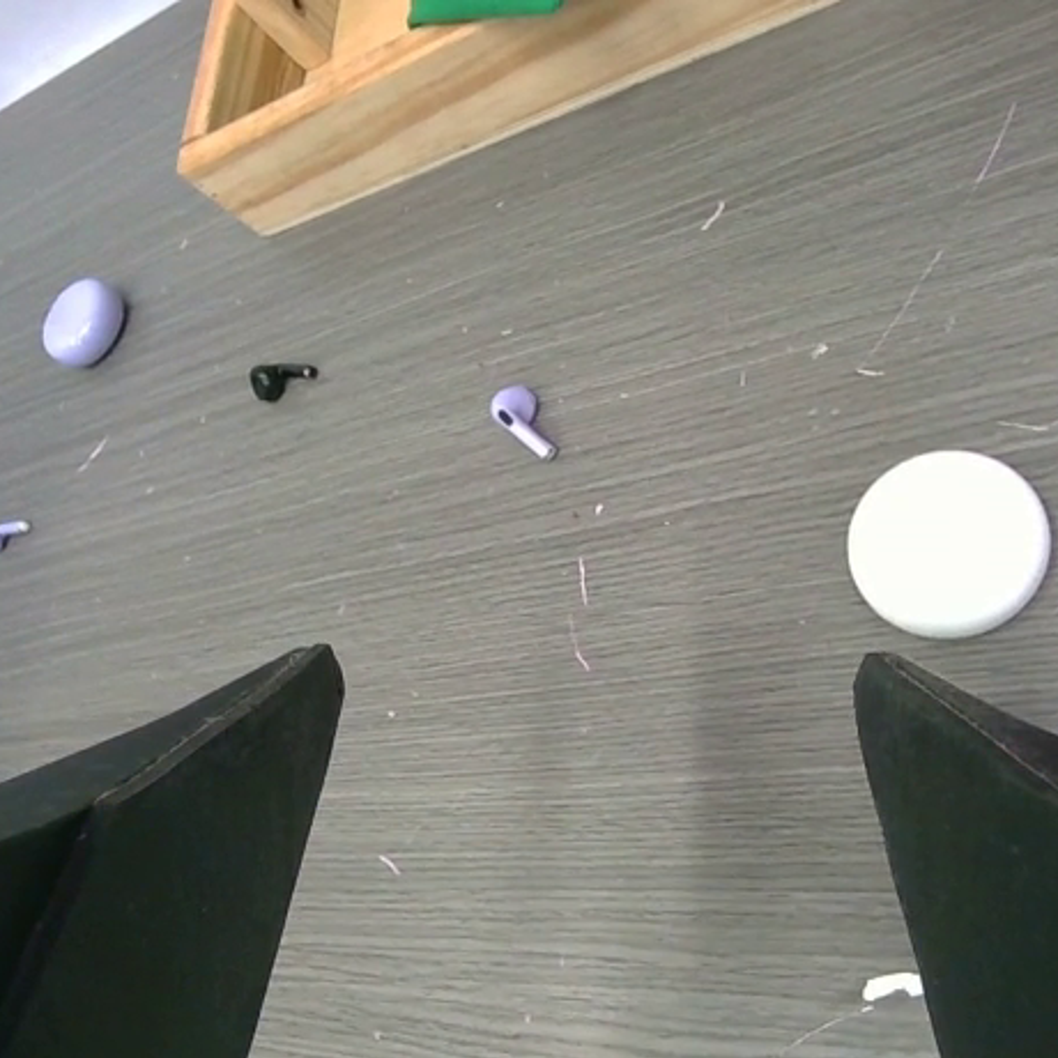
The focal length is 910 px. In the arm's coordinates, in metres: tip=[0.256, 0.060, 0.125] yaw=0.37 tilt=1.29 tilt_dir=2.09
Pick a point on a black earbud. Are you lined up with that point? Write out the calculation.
Black earbud: at (267, 378)
Where the gripper would land, going straight down: (799, 770)
Error right in the picture ≈ -0.217 m
Error up in the picture ≈ 0.184 m
Picture right, in the arm's axes = (cos(yaw), sin(yaw)) = (cos(0.37), sin(0.37)) = (0.932, 0.362)
Picture up, in the arm's axes = (-sin(yaw), cos(yaw)) = (-0.362, 0.932)
Move = error right × picture right + error up × picture up = -0.217 × (0.932, 0.362) + 0.184 × (-0.362, 0.932) = (-0.269, 0.093) m
New position = tip + move = (0.256, 0.060) + (-0.269, 0.093) = (-0.013, 0.153) m
Length of the move = √((-0.269)² + 0.093²) = 0.285 m
Lined up (within 0.02 m)? 0.285 ≥ 0.02, so no
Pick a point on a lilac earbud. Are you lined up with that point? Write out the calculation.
Lilac earbud: at (514, 408)
Where the gripper would land, going straight down: (799, 770)
Error right in the picture ≈ -0.087 m
Error up in the picture ≈ 0.131 m
Picture right, in the arm's axes = (cos(yaw), sin(yaw)) = (cos(0.37), sin(0.37)) = (0.932, 0.362)
Picture up, in the arm's axes = (-sin(yaw), cos(yaw)) = (-0.362, 0.932)
Move = error right × picture right + error up × picture up = -0.087 × (0.932, 0.362) + 0.131 × (-0.362, 0.932) = (-0.129, 0.091) m
New position = tip + move = (0.256, 0.060) + (-0.129, 0.091) = (0.127, 0.151) m
Length of the move = √((-0.129)² + 0.091²) = 0.158 m
Lined up (within 0.02 m)? 0.158 ≥ 0.02, so no
